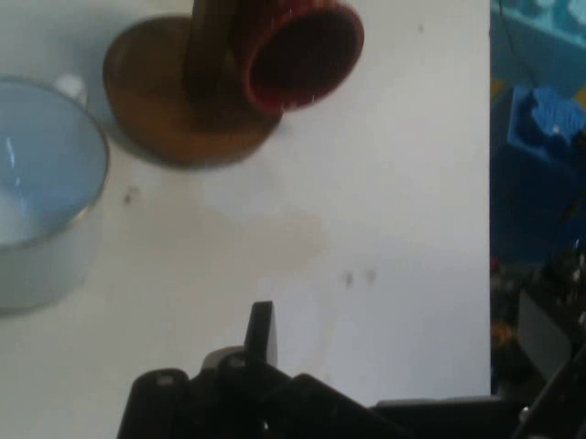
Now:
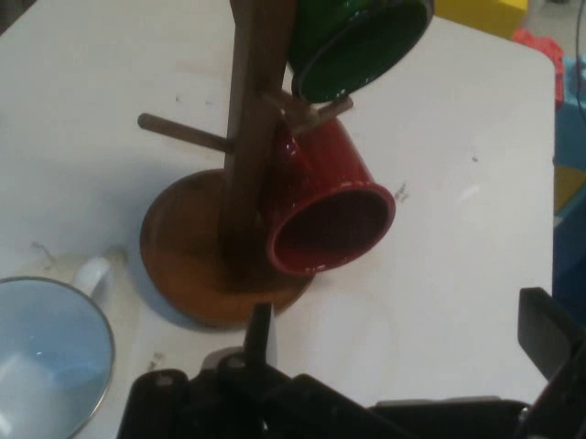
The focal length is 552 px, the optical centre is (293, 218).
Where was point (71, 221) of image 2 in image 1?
[24, 63]
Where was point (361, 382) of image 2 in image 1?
[327, 216]
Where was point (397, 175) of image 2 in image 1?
hidden
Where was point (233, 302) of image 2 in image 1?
[202, 142]
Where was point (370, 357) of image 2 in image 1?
[334, 194]
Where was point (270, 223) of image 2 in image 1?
[246, 46]
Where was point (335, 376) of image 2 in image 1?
[303, 210]
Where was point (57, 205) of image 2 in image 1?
[6, 47]
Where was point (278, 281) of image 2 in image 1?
[245, 125]
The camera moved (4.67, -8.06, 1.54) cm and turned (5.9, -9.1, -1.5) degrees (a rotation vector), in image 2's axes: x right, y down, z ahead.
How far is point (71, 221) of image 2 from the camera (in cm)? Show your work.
Same point in image 1: (24, 63)
Lens distortion: small
Corrected for the turn = (24, 63) rotated by (-5.9, 9.1, 1.5) degrees = (133, 125)
Disparity in y = 125 − 221 = -96 px
Pixels from centre = 125 − 218 = -93 px
Depth = (focal length × move down − pixels from centre × move ahead) / disparity = (552 × (-8.06) − (-93) × 1.54) / (-96) = (-4449.12 − (-143.22)) / (-96) = -4305.9 / (-96) = 44.9 cm
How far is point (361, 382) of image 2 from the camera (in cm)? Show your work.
Same point in image 1: (327, 216)
Lens distortion: small
Corrected for the turn = (327, 216) rotated by (-5.9, 9.1, 1.5) degrees = (416, 276)
Disparity in y = 276 − 382 = -106 px
Pixels from centre = 276 − 218 = 58 px
Depth = (focal length × move down − pixels from centre × move ahead) / disparity = (552 × (-8.06) − 58 × 1.54) / (-106) = (-4449.12 − 89.32) / (-106) = -4538.44 / (-106) = 42.8 cm
